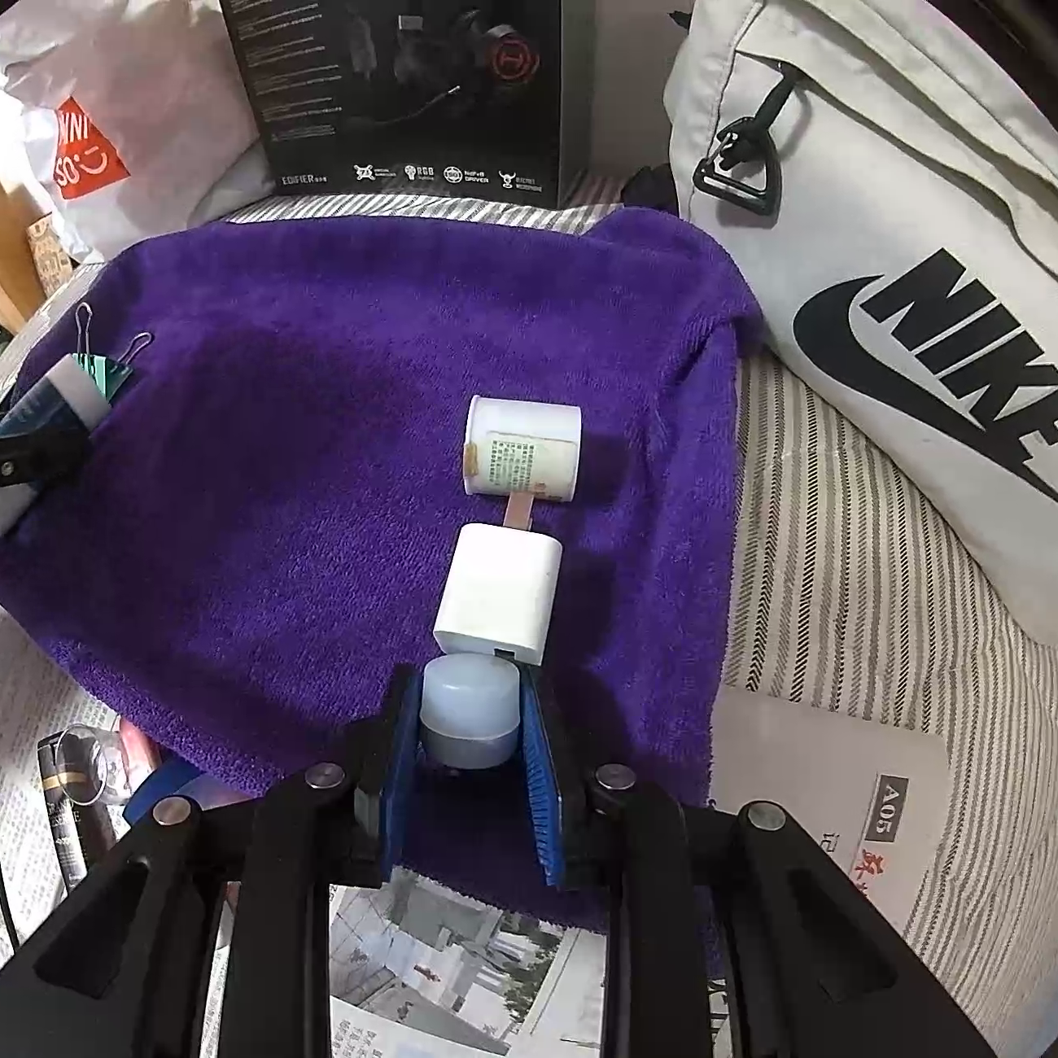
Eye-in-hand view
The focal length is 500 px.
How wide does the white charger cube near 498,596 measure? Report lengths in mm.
Roughly 25 mm.
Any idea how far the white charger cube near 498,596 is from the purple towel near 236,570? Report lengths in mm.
Looks like 90 mm.
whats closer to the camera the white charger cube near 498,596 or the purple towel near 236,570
The white charger cube, by the look of it.
